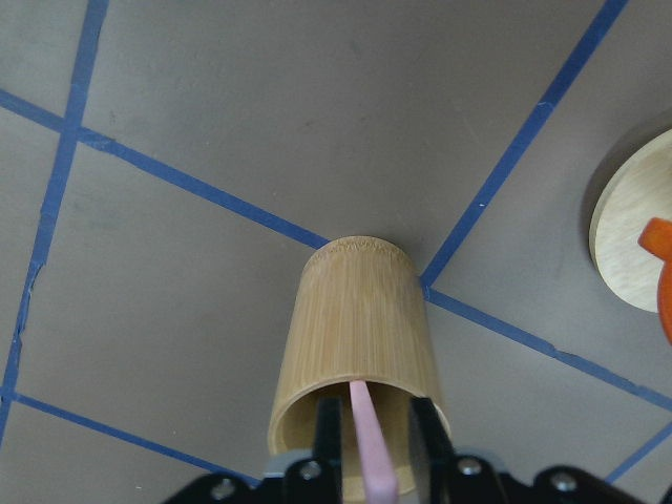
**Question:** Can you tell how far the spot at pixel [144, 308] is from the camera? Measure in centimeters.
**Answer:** 34.4 centimetres

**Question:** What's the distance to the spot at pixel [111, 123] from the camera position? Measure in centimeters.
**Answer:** 28.3 centimetres

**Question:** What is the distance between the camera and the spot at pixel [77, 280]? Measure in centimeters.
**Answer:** 33.5 centimetres

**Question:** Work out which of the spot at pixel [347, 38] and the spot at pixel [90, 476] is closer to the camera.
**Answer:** the spot at pixel [347, 38]

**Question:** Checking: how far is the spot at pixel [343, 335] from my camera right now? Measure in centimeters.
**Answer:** 22.3 centimetres

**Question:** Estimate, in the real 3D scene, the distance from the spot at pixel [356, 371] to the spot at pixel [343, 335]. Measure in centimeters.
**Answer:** 2.5 centimetres

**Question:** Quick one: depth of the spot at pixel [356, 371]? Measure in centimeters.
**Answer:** 20.0 centimetres

